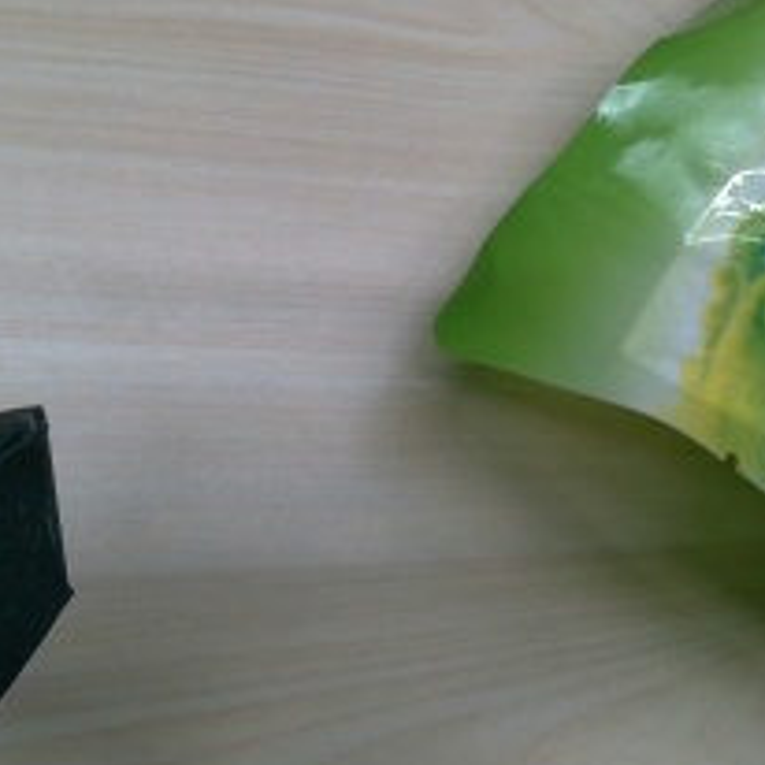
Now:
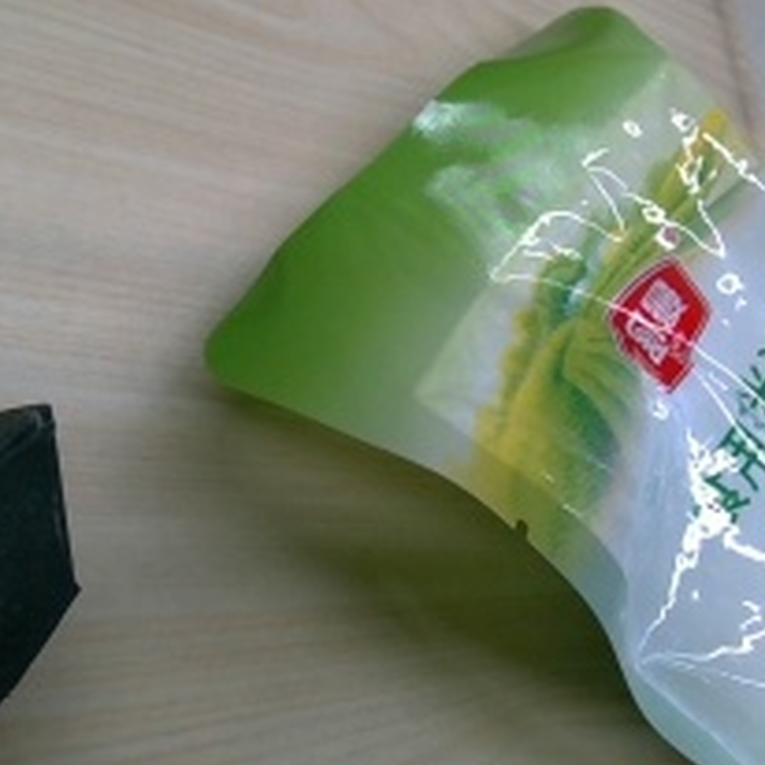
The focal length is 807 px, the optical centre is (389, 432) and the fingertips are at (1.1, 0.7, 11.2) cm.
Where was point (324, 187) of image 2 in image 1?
[521, 181]
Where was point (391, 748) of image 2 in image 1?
[624, 679]
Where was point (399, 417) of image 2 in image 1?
[607, 371]
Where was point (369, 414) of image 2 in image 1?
[580, 370]
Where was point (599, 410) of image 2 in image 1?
out of view
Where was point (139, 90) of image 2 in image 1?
[353, 123]
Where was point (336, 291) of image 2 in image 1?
[541, 271]
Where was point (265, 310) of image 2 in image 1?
[480, 295]
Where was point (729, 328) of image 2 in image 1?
out of view
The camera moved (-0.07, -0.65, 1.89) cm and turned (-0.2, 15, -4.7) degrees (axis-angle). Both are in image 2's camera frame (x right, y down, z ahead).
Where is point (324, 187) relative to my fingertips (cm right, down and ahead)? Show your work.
Same point in image 1: (521, 181)
Lens distortion: small
With the camera's turn undone = (521, 181) rotated by (0.2, -15, 4.7) degrees = (329, 184)
Parallax in x = 329 - 324 = 5 px, too small to triangulate
Depth by eye ≈ 16.5 cm
Right of the camera = (x - centre x) * depth / focal length = (324 - 389) * 16.5 / 807 = -1.3 cm
Down from the camera = (y - centre y) * depth / focal length = (187 - 432) * 16.5 / 807 = -5.0 cm
Offset = (right, down, depth) - fingertips = (-1.3, -5.0, 16.5) - (1.1, 0.7, 11.2) = (-2.4, -5.7, 5.3) cm
Is that point where the fingertips would close? no
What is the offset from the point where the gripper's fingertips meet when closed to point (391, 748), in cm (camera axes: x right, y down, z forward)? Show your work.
Same point in image 1: (624, 679)
Lens distortion: small
With the camera's turn undone = (624, 679) rotated by (0.2, -15, 4.7) degrees = (387, 676)
Parallax in y = 676 - 748 = -72 px
Pixels from centre = 676 - 432 = 244 px
Depth = (focal length * move down - pixels from centre * move ahead) / parallax = (807 * (-0.65) - 244 * 1.89) / (-72) = (-524.55 - 461.16) / (-72) = -985.71 / (-72) = 13.7 cm
Right of the camera = (x - centre x) * depth / focal length = (391 - 389) * 13.7 / 807 = 0.0 cm
Down from the camera = (y - centre y) * depth / focal length = (748 - 432) * 13.7 / 807 = 5.4 cm
Offset = (right, down, depth) - fingertips = (0.0, 5.4, 13.7) - (1.1, 0.7, 11.2) = (-1.1, 4.7, 2.5) cm
Is that point where the fingertips would close? no
